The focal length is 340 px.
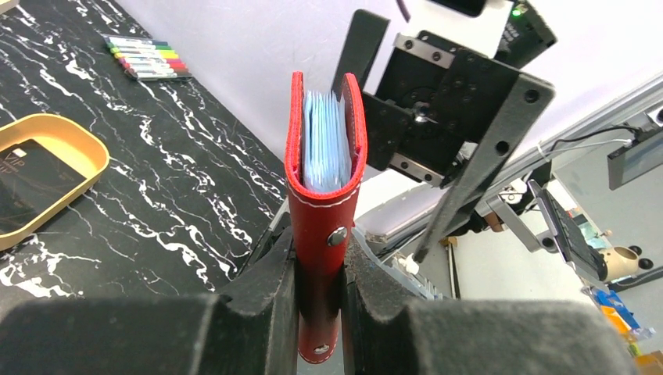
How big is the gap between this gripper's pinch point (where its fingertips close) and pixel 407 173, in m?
0.136

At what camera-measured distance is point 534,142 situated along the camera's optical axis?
70.9 cm

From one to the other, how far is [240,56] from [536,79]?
68.0 cm

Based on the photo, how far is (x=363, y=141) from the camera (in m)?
0.091

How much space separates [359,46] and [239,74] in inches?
24.40

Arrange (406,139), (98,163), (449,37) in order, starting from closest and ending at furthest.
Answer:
(449,37) → (406,139) → (98,163)

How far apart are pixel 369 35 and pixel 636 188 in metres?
3.670

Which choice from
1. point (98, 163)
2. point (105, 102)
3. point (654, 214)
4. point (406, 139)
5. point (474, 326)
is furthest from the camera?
point (654, 214)

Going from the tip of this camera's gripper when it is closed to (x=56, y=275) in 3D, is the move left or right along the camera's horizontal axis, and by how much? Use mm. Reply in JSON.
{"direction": "left", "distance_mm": 299}

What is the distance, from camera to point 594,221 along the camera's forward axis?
2886mm

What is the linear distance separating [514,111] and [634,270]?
294.7 cm

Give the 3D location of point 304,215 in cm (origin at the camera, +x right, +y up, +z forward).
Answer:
(-0.5, -0.6, 8.7)

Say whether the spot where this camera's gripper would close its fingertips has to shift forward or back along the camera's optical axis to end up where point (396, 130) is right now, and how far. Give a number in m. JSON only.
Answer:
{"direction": "forward", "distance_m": 0.095}

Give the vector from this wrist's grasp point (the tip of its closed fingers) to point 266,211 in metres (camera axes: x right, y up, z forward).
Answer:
(-0.117, -0.024, 0.540)

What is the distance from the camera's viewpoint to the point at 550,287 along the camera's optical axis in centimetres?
243.9

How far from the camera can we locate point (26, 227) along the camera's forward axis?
1.117ft

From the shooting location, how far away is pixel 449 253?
3.544 m

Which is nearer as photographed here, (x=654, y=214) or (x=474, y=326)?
(x=474, y=326)

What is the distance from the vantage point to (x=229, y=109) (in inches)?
31.34

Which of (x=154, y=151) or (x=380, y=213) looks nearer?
(x=154, y=151)

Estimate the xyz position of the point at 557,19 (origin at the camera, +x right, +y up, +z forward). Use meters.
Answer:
(0.414, 0.306, 0.597)

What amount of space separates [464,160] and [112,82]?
0.607m

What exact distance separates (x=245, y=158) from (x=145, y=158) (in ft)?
0.734

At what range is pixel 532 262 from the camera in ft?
8.878

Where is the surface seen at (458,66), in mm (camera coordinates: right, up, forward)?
(85, 79, 214)

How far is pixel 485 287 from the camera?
9.450 feet

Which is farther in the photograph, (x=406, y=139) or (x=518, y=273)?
(x=518, y=273)
